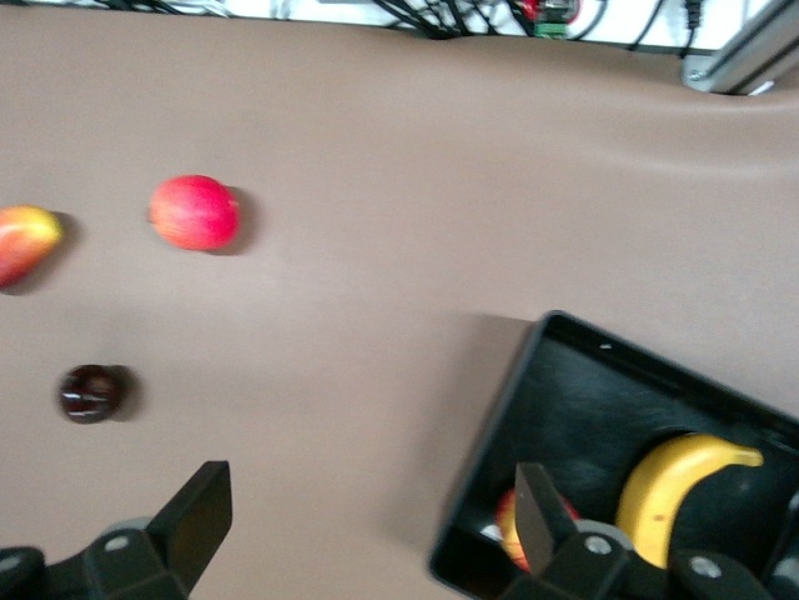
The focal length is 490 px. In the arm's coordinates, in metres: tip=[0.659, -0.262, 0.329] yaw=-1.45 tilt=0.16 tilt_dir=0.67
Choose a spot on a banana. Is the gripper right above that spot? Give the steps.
Banana: at (662, 480)
Spot straight below the gripper: (422, 383)
Offset right in the image ≈ 0.216 m
Offset up in the image ≈ -0.085 m
Image right, in the arm's axes = (cos(yaw), sin(yaw)) = (cos(-1.45), sin(-1.45)) = (0.121, -0.993)
Image up, in the arm's axes = (-sin(yaw), cos(yaw)) = (0.993, 0.121)
Move = offset right × image right + offset up × image up = 0.216 × (0.121, -0.993) + (-0.085) × (0.993, 0.121) = (-0.058, -0.225) m
Target = tip + move = (0.659, -0.262) + (-0.058, -0.225) = (0.601, -0.487) m
Distance to move = √((-0.058)² + (-0.225)²) = 0.232 m
Lined up (within 0.02 m)? 0.232 ≥ 0.02, so no
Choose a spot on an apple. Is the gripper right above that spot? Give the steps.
Apple: at (192, 209)
Spot straight below the gripper: (422, 383)
Offset right in the image ≈ -0.206 m
Offset up in the image ≈ 0.169 m
Image right, in the arm's axes = (cos(yaw), sin(yaw)) = (cos(-1.45), sin(-1.45)) = (0.121, -0.993)
Image up, in the arm's axes = (-sin(yaw), cos(yaw)) = (0.993, 0.121)
Move = offset right × image right + offset up × image up = -0.206 × (0.121, -0.993) + 0.169 × (0.993, 0.121) = (0.143, 0.225) m
Target = tip + move = (0.659, -0.262) + (0.143, 0.225) = (0.802, -0.037) m
Distance to move = √(0.143² + 0.225²) = 0.267 m
Lined up (within 0.02 m)? 0.267 ≥ 0.02, so no
